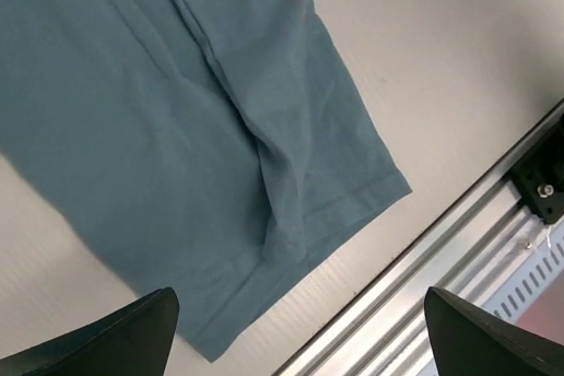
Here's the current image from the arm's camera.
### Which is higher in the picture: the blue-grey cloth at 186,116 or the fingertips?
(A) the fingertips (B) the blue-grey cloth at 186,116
B

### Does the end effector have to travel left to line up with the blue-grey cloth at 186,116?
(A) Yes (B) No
A

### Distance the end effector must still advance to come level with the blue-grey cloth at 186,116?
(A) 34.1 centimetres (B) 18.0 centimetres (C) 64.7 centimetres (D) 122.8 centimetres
B

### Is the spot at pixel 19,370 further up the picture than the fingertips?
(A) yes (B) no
B

